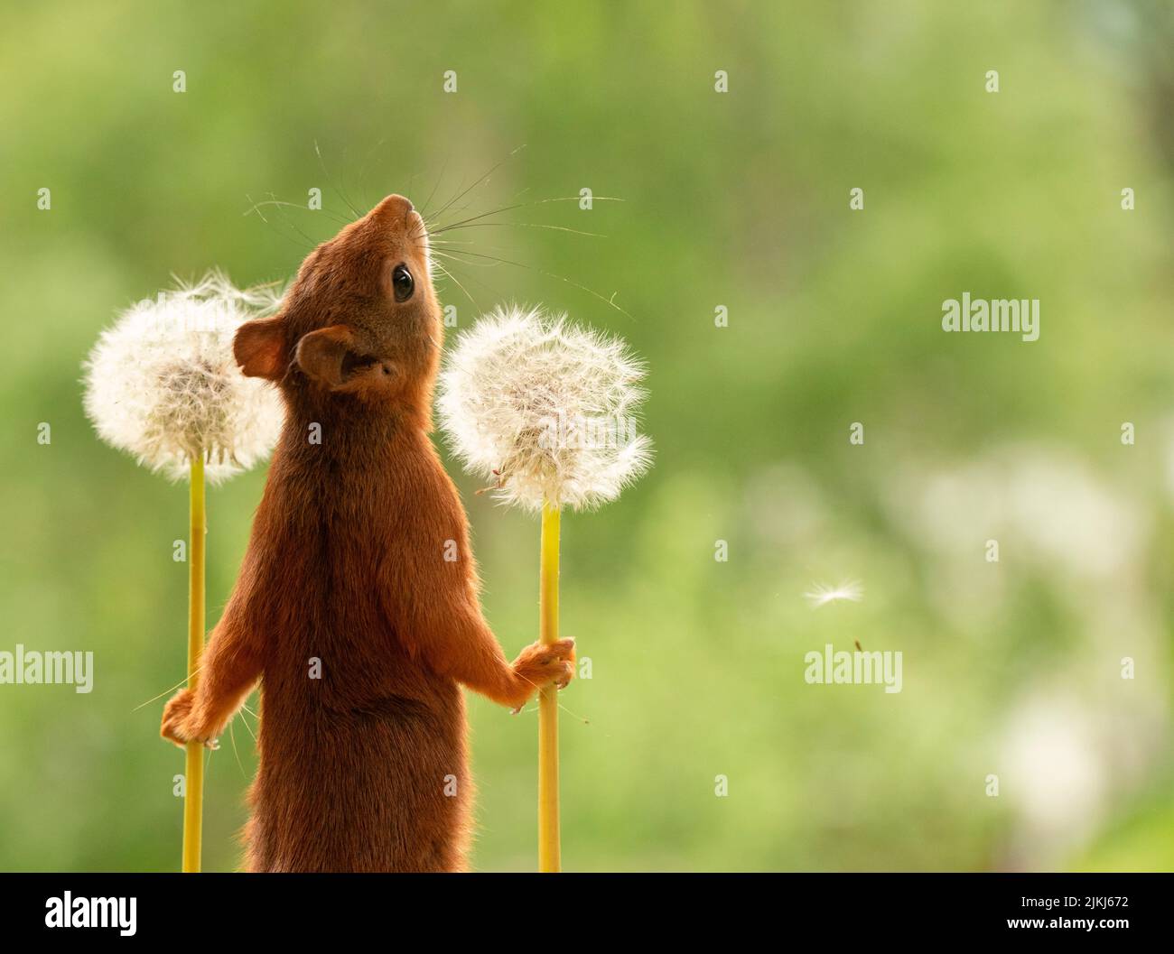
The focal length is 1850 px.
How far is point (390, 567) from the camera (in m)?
0.51
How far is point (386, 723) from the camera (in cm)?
50.3
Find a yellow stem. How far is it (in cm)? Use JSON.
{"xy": [194, 671], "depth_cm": 52.6}
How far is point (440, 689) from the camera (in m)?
0.51
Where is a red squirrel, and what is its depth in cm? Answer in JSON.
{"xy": [358, 579], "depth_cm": 50.9}
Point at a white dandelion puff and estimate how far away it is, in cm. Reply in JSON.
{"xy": [545, 409], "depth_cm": 49.2}
